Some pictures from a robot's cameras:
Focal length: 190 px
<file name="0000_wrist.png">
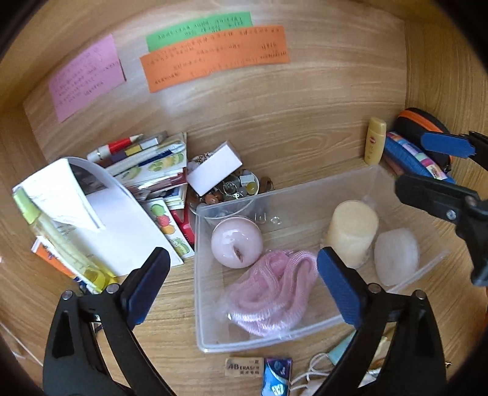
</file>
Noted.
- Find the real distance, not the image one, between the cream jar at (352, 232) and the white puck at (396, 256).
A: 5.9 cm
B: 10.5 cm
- A: 5.9 cm
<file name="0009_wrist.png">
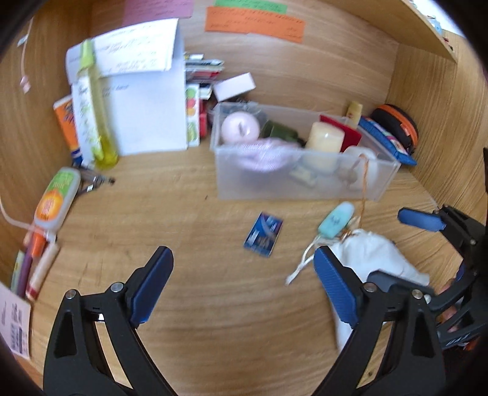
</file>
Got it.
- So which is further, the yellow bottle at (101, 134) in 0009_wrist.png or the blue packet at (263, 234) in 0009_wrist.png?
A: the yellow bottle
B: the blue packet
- A: the yellow bottle
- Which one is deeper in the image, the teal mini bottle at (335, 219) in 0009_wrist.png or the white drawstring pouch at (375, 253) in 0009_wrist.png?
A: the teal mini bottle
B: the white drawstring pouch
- A: the teal mini bottle
